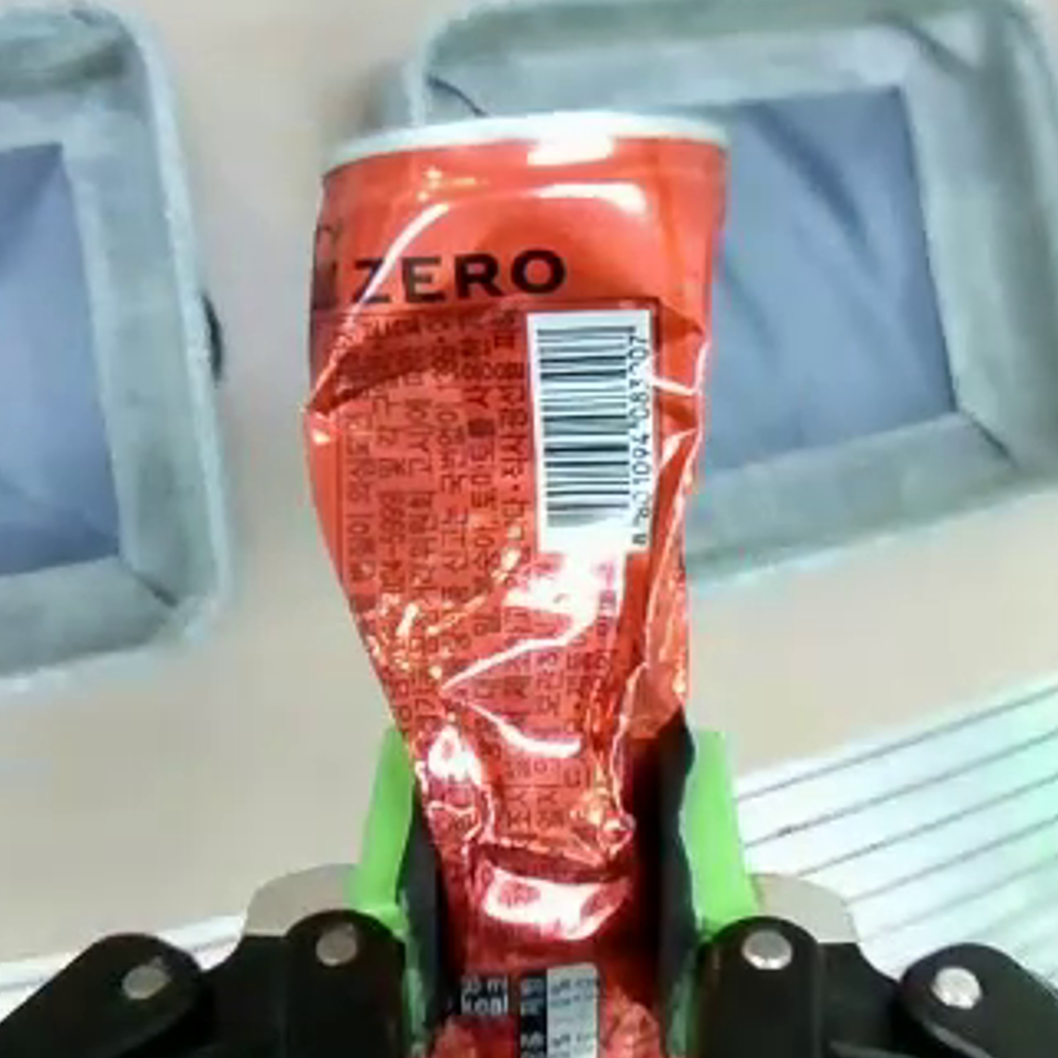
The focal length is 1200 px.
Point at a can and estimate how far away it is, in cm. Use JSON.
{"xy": [529, 561], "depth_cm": 13.1}
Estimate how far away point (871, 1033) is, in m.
0.10
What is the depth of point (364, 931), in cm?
11.0
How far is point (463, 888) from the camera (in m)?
0.13
